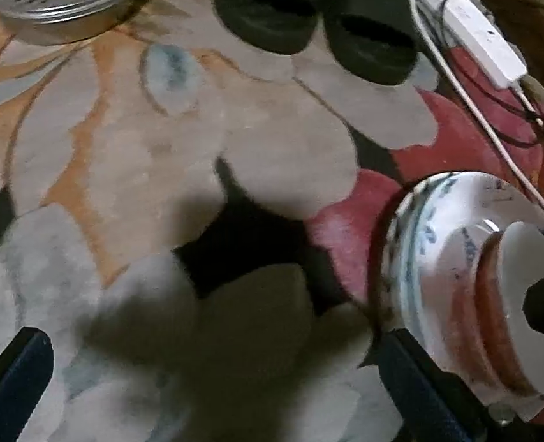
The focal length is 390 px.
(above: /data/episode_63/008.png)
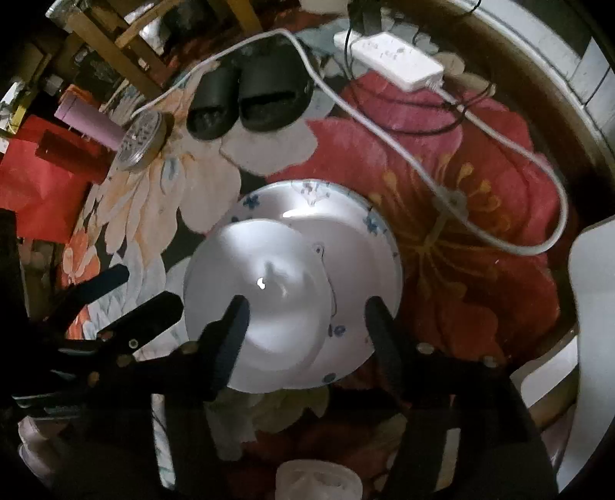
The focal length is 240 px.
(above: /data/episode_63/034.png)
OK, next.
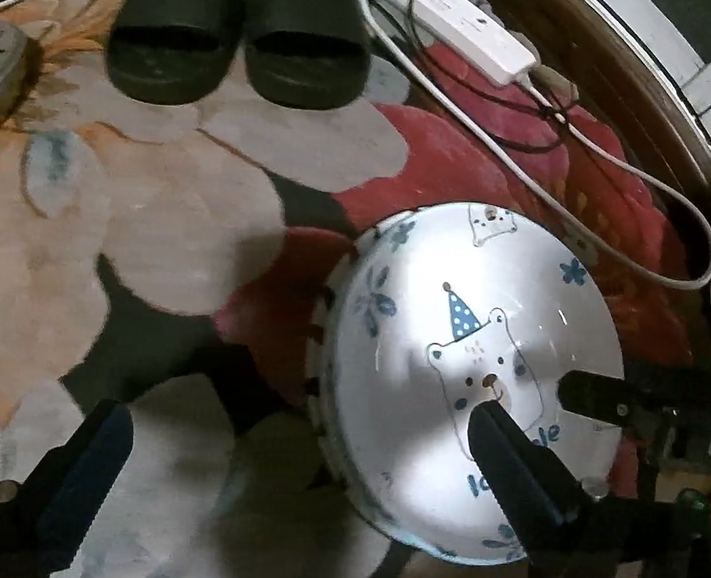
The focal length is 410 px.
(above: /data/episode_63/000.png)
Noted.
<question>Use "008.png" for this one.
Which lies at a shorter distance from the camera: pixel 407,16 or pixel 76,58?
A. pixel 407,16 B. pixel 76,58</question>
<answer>B. pixel 76,58</answer>
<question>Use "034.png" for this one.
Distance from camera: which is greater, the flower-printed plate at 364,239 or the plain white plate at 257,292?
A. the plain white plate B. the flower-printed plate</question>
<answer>B. the flower-printed plate</answer>
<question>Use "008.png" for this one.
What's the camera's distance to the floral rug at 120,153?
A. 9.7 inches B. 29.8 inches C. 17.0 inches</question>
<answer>A. 9.7 inches</answer>
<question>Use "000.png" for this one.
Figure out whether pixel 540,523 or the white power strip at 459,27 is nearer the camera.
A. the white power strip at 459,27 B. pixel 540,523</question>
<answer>B. pixel 540,523</answer>
